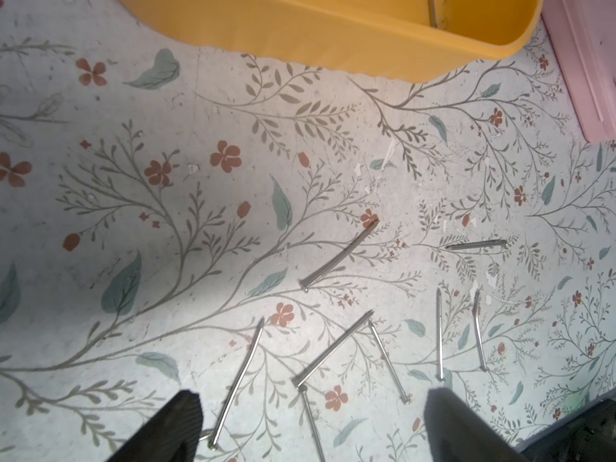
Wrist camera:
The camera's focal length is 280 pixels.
the pink case at (595, 73) vertical misalignment, end effector frame: up by 4.2 in
Image up/down needed from the tool axis for the box at (342, 38): up
end effector lateral offset to the pink case at (595, 73): right by 10.7 in
the box at (342, 38) sideways distance from gripper: right by 0.6 in
